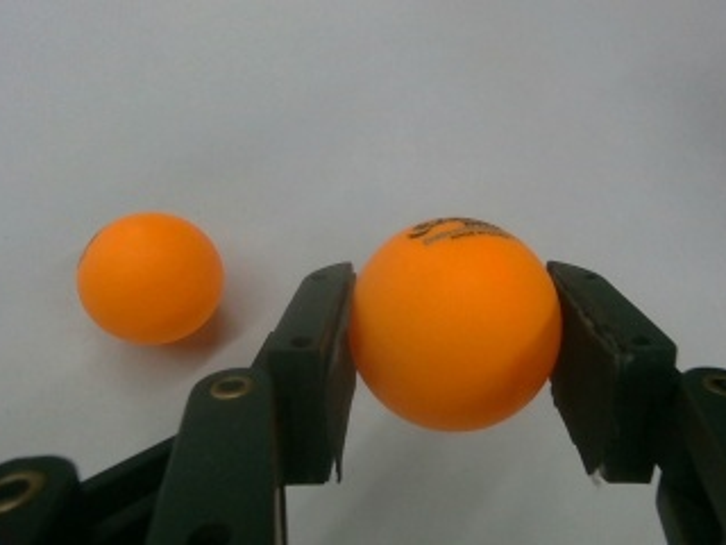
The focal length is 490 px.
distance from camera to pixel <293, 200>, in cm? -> Approximately 20.2 cm.
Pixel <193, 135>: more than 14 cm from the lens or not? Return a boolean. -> True
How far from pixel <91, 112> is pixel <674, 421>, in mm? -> Approximately 229 mm.
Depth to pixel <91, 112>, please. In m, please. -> Approximately 0.210 m.
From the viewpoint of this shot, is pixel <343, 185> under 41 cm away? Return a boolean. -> True
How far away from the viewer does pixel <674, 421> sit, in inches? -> Approximately 2.4 in.
